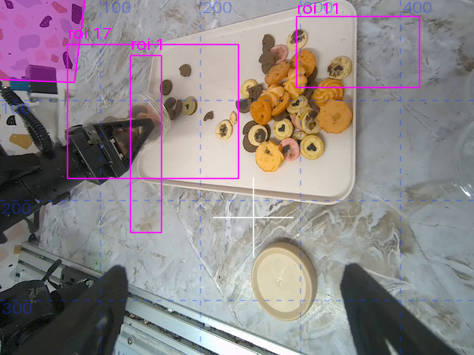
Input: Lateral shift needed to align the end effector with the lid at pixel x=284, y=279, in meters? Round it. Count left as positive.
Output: -0.06
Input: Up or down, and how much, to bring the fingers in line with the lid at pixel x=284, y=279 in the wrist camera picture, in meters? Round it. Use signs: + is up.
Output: -0.19
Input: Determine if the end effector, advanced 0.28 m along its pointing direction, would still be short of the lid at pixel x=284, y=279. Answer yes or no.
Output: no
